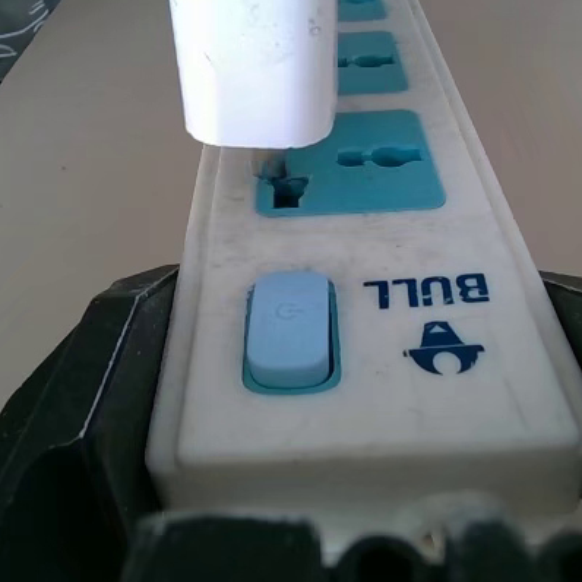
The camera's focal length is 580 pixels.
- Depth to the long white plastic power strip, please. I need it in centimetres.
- 8.1 cm
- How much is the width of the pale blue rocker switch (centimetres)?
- 1.1 cm
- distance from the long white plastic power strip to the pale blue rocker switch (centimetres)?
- 1.0 cm
